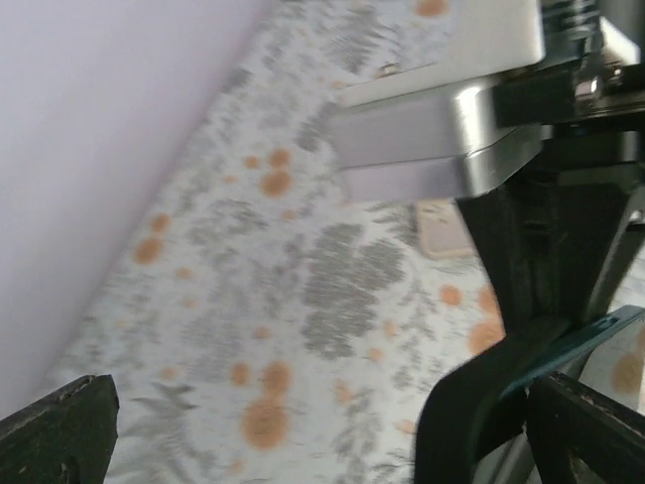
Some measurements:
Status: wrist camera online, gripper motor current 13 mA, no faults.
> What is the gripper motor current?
13 mA
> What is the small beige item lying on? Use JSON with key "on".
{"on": "patterned tabletop surface"}
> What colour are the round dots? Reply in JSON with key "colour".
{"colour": "orange"}
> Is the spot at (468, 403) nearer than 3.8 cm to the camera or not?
No
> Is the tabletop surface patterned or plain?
Patterned
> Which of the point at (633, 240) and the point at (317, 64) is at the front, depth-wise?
The point at (633, 240)
